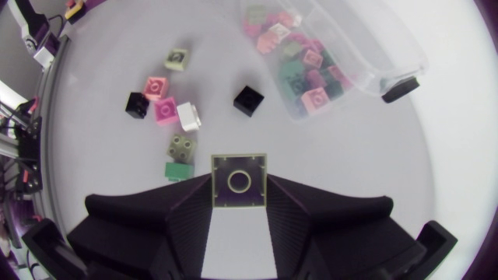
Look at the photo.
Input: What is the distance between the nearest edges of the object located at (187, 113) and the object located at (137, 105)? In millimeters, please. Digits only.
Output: 58
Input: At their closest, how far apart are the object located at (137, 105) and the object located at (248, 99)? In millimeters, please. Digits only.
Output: 132
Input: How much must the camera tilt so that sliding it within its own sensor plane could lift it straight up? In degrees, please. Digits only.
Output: 75
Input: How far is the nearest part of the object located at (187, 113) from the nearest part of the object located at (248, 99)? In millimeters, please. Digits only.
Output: 52
